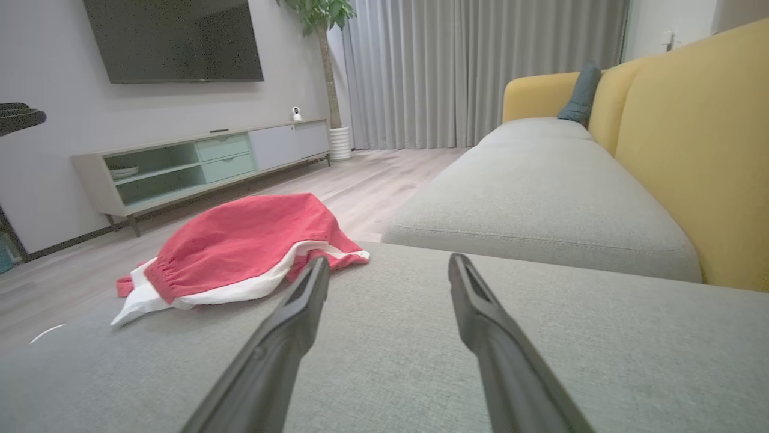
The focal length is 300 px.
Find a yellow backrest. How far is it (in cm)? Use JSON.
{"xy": [691, 145], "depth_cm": 56.0}
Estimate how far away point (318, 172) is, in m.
3.064
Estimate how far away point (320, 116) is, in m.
3.543
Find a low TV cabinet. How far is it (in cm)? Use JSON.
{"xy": [203, 163], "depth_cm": 205.4}
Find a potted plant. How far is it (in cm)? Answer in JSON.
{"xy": [327, 73], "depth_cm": 332.2}
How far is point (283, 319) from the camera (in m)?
0.080
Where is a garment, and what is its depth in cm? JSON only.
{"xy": [240, 246], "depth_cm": 36.0}
